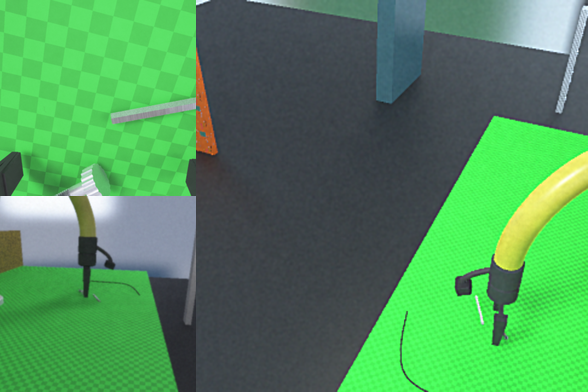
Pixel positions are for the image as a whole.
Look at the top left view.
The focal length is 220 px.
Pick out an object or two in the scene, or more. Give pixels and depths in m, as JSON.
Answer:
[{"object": "bolt", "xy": [90, 184], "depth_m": 0.112}]

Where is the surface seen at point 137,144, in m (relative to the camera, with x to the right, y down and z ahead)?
(0.022, 0.026, 0.120)

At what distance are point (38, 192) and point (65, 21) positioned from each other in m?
0.104

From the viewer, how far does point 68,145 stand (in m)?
0.124

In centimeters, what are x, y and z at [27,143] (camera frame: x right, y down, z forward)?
(-3.9, 2.5, 12.5)

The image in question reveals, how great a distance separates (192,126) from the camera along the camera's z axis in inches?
4.46

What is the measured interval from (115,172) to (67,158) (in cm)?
2.9

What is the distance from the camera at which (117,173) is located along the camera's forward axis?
5.07 inches

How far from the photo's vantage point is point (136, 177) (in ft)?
0.423

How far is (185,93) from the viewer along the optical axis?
4.20 inches

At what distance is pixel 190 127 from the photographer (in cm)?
11.4

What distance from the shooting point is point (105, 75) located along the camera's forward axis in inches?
4.20

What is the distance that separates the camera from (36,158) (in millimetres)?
129
